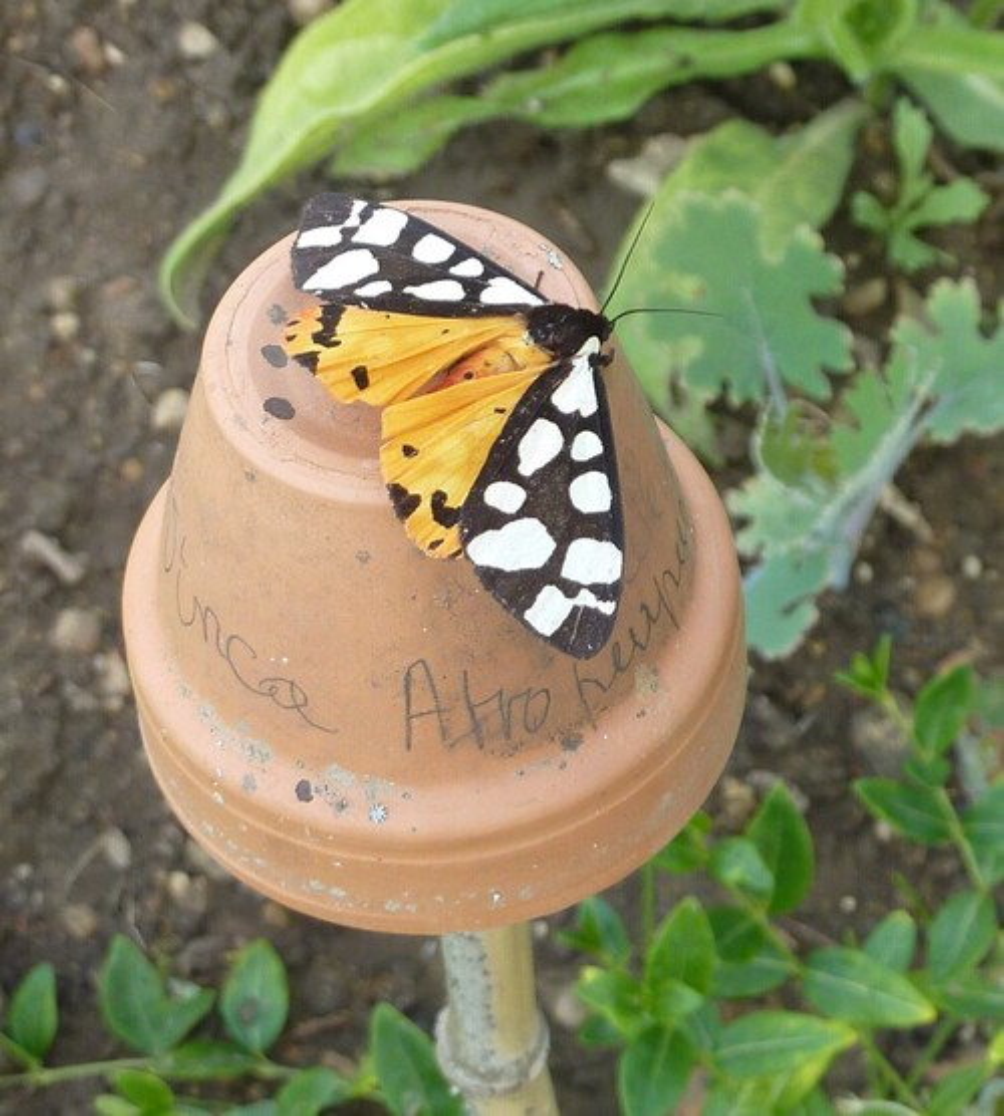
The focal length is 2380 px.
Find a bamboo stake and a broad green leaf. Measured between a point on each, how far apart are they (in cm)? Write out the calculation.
Bamboo stake: pixel (494, 1024), depth ≈ 26.8 cm
Broad green leaf: pixel (735, 302), depth ≈ 34.0 cm
Offset across the image ≈ 9.6 cm
Depth offset = 34.0 − 26.8 = 7.2 cm
Straight-line distance = √(offset across the image² + depth offset²) = √(9.6² + 7.2²) = 12.0 cm
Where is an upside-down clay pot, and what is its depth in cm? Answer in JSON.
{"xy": [414, 653], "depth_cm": 20.1}
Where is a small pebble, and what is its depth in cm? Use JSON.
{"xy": [53, 556], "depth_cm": 37.0}
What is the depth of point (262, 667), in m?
0.20
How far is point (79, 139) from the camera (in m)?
0.41
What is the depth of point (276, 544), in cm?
20.0
